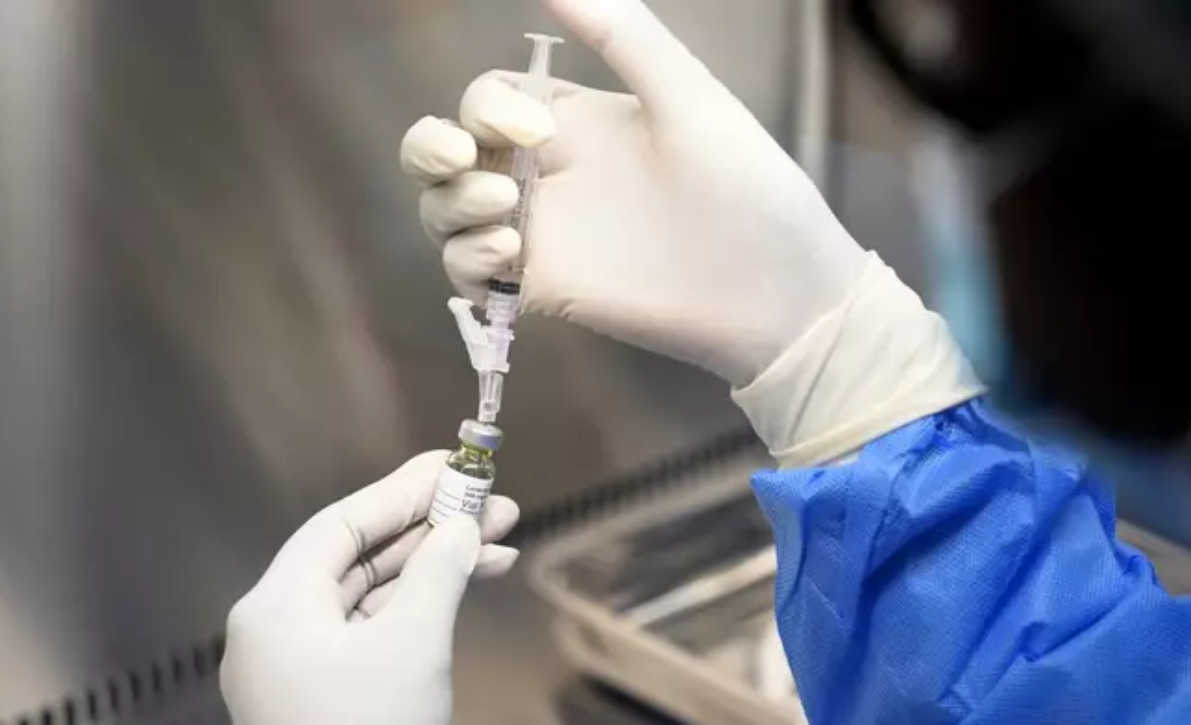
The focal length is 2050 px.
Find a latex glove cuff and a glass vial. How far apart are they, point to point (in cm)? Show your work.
Latex glove cuff: pixel (859, 374), depth ≈ 61.5 cm
Glass vial: pixel (466, 474), depth ≈ 60.7 cm
Gap in the image plane ≈ 12.1 cm
Depth gap = 61.5 - 60.7 = 0.8 cm
Distance = √(gap in the image plane² + depth gap²) = √(12.1² + 0.8²) = 12.1 cm
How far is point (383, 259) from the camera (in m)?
0.74
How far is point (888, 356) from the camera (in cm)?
61.7
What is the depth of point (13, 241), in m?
0.64
